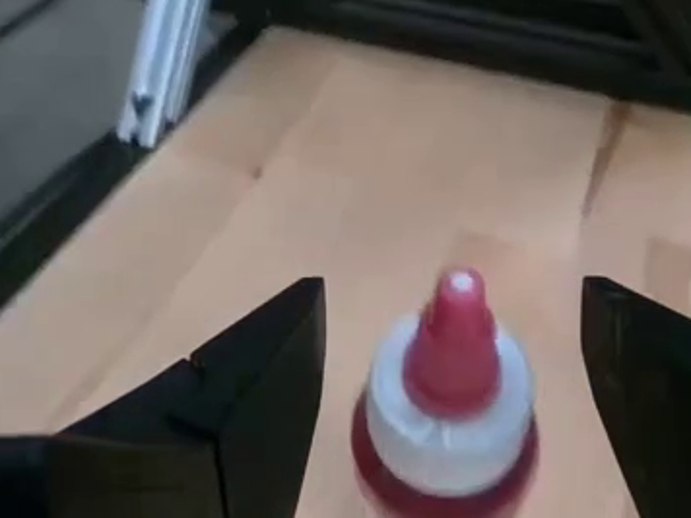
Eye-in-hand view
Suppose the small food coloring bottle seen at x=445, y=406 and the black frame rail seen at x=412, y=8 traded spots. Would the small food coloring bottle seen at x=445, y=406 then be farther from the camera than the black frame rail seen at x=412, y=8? Yes
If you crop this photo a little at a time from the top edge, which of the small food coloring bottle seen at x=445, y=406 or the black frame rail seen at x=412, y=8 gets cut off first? The black frame rail
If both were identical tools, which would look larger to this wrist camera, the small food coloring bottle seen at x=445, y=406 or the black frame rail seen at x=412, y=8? The small food coloring bottle
